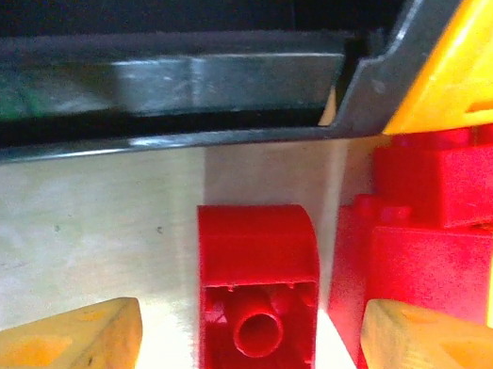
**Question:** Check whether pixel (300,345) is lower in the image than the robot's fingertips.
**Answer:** Yes.

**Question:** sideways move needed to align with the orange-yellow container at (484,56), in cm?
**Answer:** 4.5 centimeters to the right.

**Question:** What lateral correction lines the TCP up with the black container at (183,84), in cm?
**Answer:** 1.3 centimeters to the left.

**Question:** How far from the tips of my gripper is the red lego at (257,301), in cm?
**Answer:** 0.5 centimeters.

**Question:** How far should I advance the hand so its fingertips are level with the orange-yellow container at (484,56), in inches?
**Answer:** 0.2 inches.

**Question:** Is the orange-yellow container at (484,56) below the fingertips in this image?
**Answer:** No.

